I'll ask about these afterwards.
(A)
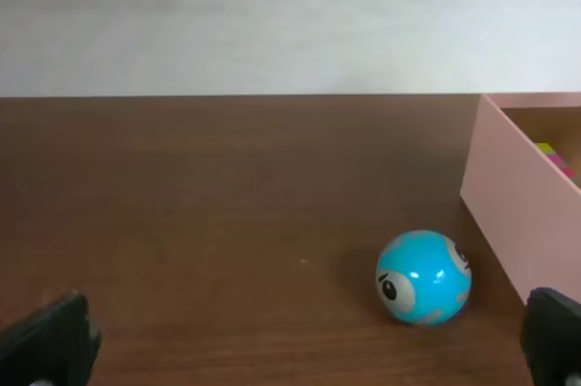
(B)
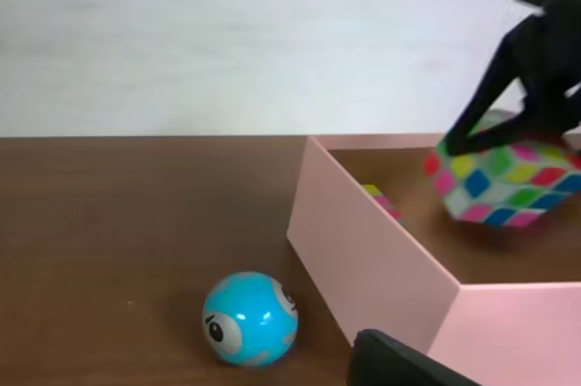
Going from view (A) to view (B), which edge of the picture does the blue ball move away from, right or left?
right
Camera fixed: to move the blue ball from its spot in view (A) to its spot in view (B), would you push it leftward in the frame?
yes
